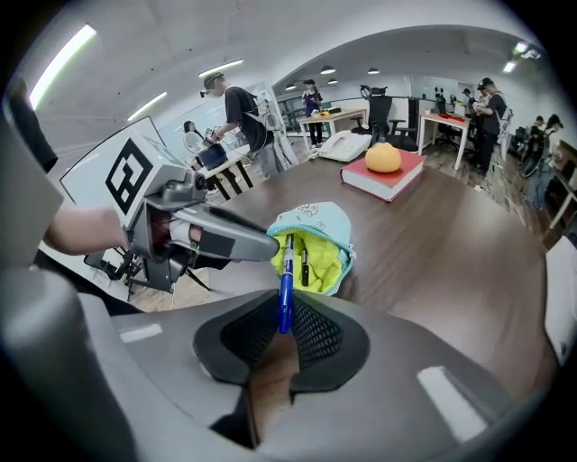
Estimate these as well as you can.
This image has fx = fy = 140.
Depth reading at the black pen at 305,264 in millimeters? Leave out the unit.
162
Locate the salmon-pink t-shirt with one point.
Not in this picture.
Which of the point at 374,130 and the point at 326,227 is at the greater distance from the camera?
point at 374,130
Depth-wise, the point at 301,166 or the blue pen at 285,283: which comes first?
blue pen at 285,283
